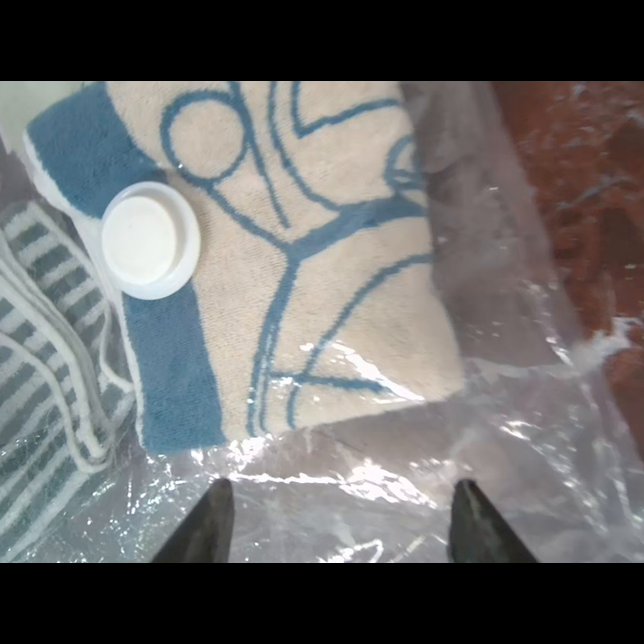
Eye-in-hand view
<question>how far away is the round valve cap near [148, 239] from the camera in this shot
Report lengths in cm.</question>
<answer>15.6</answer>
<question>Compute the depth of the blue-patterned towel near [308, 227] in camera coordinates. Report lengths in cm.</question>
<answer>15.7</answer>
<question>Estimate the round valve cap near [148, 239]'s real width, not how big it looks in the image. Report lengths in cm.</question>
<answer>4.2</answer>
